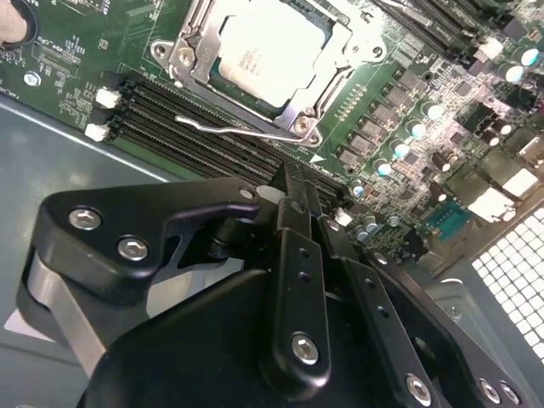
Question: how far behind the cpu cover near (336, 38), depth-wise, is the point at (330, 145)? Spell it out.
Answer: Four centimetres.

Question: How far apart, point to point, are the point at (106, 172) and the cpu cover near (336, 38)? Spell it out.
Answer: Fourteen centimetres.

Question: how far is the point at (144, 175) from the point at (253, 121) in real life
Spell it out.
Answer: Seven centimetres.

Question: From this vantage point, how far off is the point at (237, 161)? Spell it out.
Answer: Twenty centimetres.

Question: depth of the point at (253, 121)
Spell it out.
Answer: Nineteen centimetres.

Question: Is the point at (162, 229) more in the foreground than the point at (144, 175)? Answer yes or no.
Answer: Yes.

